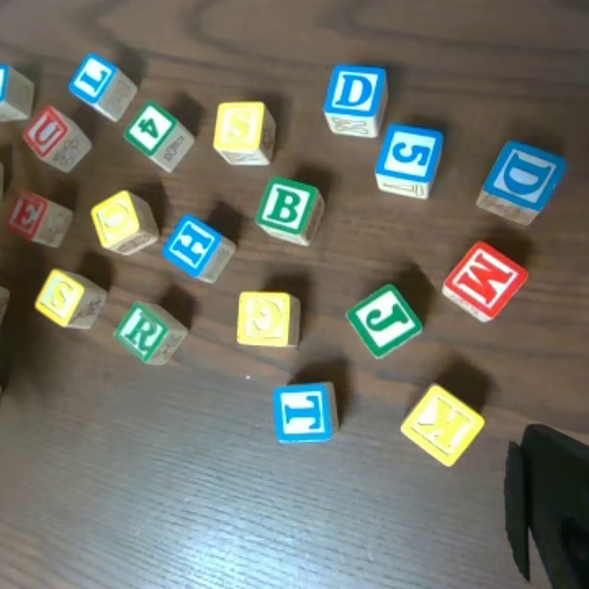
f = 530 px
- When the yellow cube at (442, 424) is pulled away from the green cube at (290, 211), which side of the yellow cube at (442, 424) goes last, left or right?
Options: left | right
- left
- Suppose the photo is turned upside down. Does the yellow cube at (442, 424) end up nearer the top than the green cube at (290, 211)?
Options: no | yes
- yes
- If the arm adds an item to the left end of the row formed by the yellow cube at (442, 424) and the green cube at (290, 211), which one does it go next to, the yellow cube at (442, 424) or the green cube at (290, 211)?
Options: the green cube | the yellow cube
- the green cube
